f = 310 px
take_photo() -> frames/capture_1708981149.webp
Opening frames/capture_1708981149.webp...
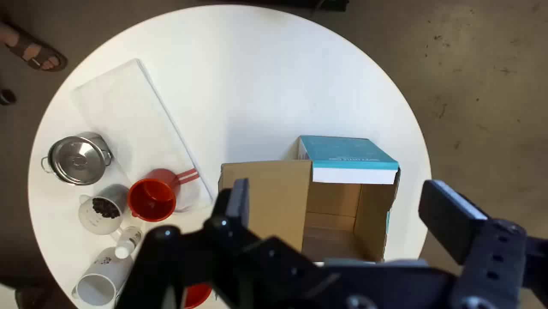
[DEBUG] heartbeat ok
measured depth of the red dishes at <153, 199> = 68.6 cm
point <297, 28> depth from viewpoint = 61.4 cm
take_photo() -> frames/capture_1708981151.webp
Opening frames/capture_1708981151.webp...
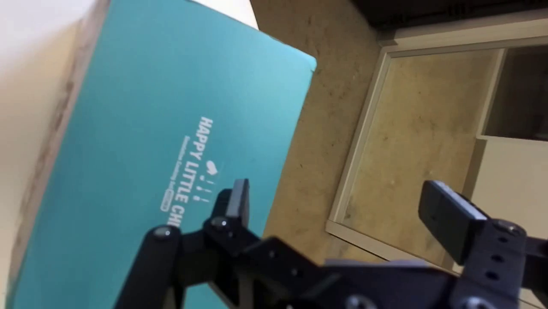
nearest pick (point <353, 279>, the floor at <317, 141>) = point <353, 279>
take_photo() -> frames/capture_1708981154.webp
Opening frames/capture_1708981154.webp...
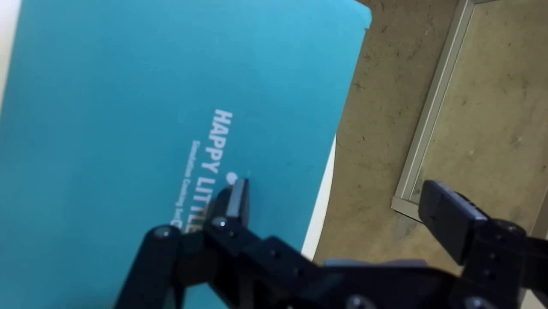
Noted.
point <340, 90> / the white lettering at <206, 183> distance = 8.9 cm
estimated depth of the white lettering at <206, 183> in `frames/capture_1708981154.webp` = 15.7 cm
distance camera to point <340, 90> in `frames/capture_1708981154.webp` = 17.6 cm
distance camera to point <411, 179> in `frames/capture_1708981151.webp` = 223.0 cm
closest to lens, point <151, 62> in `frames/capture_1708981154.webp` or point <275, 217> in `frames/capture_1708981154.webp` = point <151, 62> in `frames/capture_1708981154.webp`
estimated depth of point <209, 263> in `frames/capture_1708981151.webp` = 11.5 cm
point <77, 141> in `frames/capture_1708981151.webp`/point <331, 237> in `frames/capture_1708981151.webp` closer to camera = point <77, 141> in `frames/capture_1708981151.webp`
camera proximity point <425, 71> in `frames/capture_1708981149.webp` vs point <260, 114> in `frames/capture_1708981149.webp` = point <260, 114> in `frames/capture_1708981149.webp`
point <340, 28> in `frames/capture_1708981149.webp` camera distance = 134.4 cm
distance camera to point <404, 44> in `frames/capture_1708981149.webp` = 136.4 cm
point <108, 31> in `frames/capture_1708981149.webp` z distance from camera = 132.6 cm
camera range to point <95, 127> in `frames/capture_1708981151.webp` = 21.5 cm
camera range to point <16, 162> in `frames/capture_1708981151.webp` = 32.2 cm
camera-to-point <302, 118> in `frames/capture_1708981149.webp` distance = 66.7 cm
